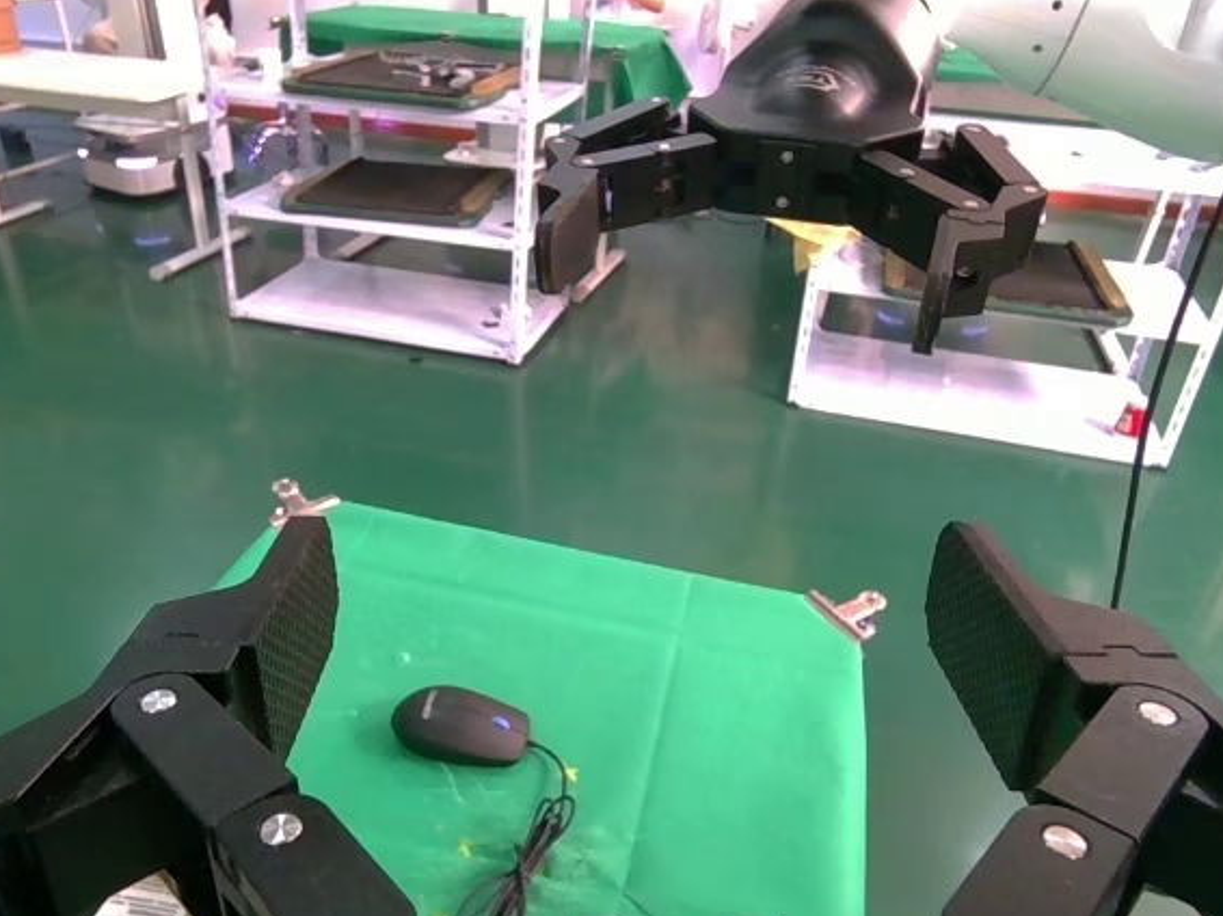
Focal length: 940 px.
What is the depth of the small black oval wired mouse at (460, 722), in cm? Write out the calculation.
True size: about 5.0 cm
Edges: (453, 760), (467, 690)
Apparent size = sqrt((467 - 453)^2 + (760 - 690)^2) = 71 px
Depth = focal length * true size / apparent size = 940 * 5.0 / 71 = 66.2 cm
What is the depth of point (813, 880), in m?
0.625
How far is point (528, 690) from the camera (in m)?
0.757
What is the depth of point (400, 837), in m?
0.636
